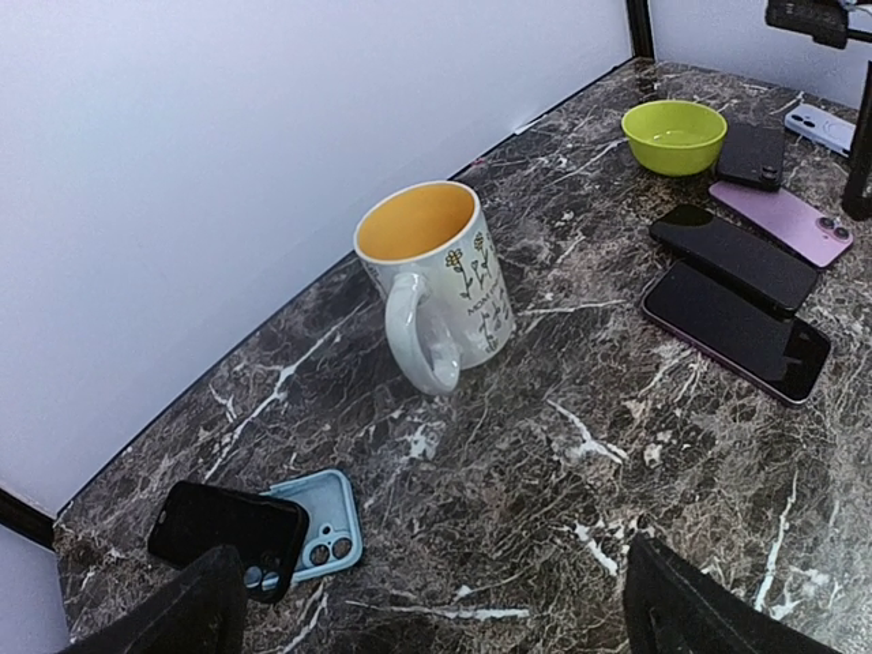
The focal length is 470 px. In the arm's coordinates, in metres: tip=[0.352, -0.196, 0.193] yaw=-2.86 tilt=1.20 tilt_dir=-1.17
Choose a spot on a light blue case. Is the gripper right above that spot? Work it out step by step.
Light blue case: at (322, 493)
Going straight down, the gripper lands at: (532, 639)
Error right in the picture: about -0.139 m
Error up in the picture: about 0.111 m
Picture right, in the arm's axes = (cos(yaw), sin(yaw)) = (cos(-2.86), sin(-2.86)) = (-0.961, -0.278)
Picture up, in the arm's axes = (-sin(yaw), cos(yaw)) = (0.278, -0.961)
Move = error right * picture right + error up * picture up = -0.139 * (-0.961, -0.278) + 0.111 * (0.278, -0.961) = (0.164, -0.068) m
Goal = tip + move = (0.352, -0.196) + (0.164, -0.068) = (0.516, -0.264) m
Distance to move = sqrt(0.164^2 + (-0.068)^2) = 0.178 m
Lined up (within 0.02 m)? 0.178 >= 0.02, so no
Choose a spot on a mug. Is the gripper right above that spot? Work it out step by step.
Mug: at (428, 269)
Going straight down, the gripper lands at: (532, 639)
Error right in the picture: about -0.021 m
Error up in the picture: about 0.191 m
Picture right, in the arm's axes = (cos(yaw), sin(yaw)) = (cos(-2.86), sin(-2.86)) = (-0.961, -0.278)
Picture up, in the arm's axes = (-sin(yaw), cos(yaw)) = (0.278, -0.961)
Move = error right * picture right + error up * picture up = -0.021 * (-0.961, -0.278) + 0.191 * (0.278, -0.961) = (0.073, -0.178) m
Goal = tip + move = (0.352, -0.196) + (0.073, -0.178) = (0.425, -0.374) m
Distance to move = sqrt(0.073^2 + (-0.178)^2) = 0.192 m
Lined up (within 0.02 m)? 0.192 >= 0.02, so no
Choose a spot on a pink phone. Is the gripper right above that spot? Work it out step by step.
Pink phone: at (810, 232)
Going straight down, the gripper lands at: (532, 639)
Error right in the picture: about 0.304 m
Error up in the picture: about 0.249 m
Picture right, in the arm's axes = (cos(yaw), sin(yaw)) = (cos(-2.86), sin(-2.86)) = (-0.961, -0.278)
Picture up, in the arm's axes = (-sin(yaw), cos(yaw)) = (0.278, -0.961)
Move = error right * picture right + error up * picture up = 0.304 * (-0.961, -0.278) + 0.249 * (0.278, -0.961) = (-0.223, -0.324) m
Goal = tip + move = (0.352, -0.196) + (-0.223, -0.324) = (0.129, -0.520) m
Distance to move = sqrt((-0.223)^2 + (-0.324)^2) = 0.393 m
Lined up (within 0.02 m)? 0.393 >= 0.02, so no
